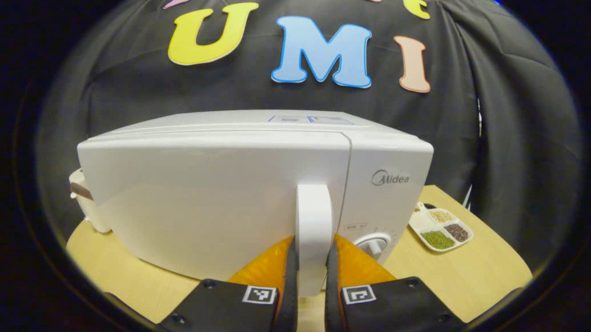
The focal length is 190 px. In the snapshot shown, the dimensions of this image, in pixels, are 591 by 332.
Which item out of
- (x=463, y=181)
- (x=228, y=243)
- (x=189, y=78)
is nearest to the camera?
(x=228, y=243)

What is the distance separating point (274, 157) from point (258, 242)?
88 mm

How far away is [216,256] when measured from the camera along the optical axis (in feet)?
0.51

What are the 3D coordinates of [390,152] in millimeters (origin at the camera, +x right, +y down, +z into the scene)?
(65, -11, 112)

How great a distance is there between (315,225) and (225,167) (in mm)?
71

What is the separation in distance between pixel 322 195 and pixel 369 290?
71 mm

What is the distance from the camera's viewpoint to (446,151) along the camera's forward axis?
2.145ft

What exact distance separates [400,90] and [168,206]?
826mm

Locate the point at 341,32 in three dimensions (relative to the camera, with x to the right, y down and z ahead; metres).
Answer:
(0.161, -0.582, 0.500)

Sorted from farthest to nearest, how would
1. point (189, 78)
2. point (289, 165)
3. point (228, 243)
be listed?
1. point (189, 78)
2. point (228, 243)
3. point (289, 165)

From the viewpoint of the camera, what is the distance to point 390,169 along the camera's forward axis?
0.12m

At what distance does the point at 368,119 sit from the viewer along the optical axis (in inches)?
25.87

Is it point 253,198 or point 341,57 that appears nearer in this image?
point 253,198

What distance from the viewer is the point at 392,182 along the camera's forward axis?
121mm

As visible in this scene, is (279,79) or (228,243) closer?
(228,243)

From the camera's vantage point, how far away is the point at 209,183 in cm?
11.9

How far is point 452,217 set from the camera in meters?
0.35

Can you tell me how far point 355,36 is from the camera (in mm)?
507

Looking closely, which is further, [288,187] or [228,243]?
[228,243]

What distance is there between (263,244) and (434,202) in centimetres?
56.0

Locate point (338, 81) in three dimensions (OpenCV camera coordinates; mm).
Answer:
(154, -353, 587)

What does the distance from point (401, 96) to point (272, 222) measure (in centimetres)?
76.5

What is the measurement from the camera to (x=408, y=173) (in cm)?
11.9
